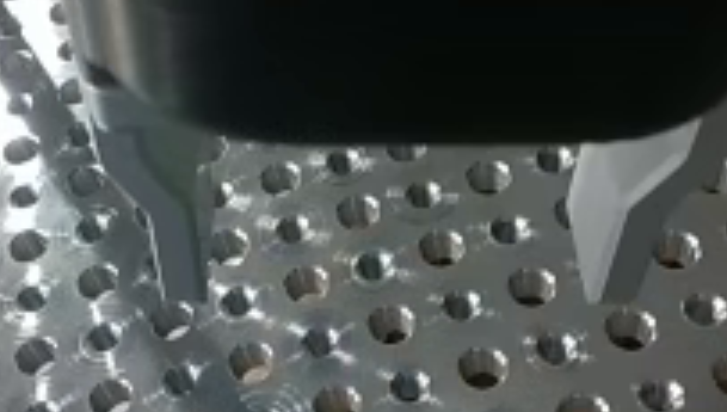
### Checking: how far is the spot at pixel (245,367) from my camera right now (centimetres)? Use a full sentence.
The spot at pixel (245,367) appears at a camera distance of 21.6 cm.

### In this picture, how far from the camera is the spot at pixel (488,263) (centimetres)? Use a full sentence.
The range from the camera to the spot at pixel (488,263) is 21.7 cm.

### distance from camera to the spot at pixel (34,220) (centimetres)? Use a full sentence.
The camera is separated from the spot at pixel (34,220) by 23.7 cm.

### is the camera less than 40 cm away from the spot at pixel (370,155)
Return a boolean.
true

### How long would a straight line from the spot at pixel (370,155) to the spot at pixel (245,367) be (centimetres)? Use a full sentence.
As the crow flies, the spot at pixel (370,155) to the spot at pixel (245,367) is 5.4 cm.

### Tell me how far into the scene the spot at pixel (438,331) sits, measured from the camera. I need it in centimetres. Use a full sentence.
The depth of the spot at pixel (438,331) is 20.9 cm.

